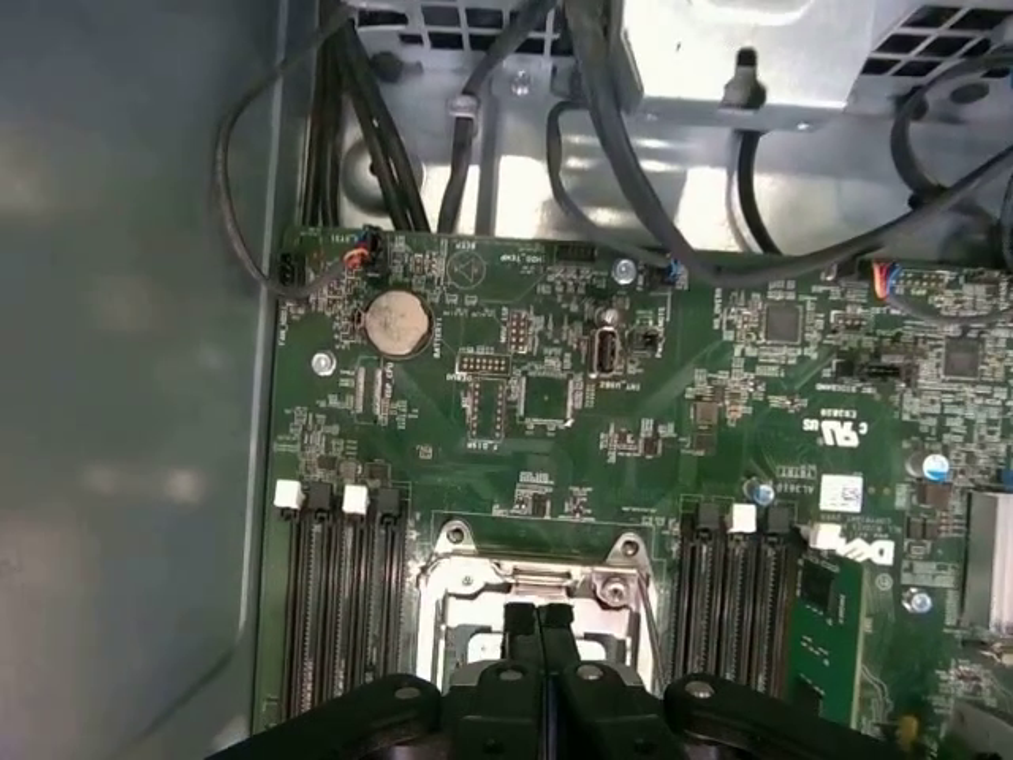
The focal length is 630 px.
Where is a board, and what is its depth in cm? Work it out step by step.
Position in the image: (529, 396)
Endpoints: (267, 477), (967, 505)
Size in the image = sqrt((967 - 267)^2 + (505 - 477)^2) = 701 px
Actual size ≈ 22.5 cm
Distance = focal length * actual size / size in the image = 630 * 22.5 / 701 = 20.2 cm
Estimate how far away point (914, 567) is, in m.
0.199
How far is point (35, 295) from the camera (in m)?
0.099
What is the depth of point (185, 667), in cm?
16.4
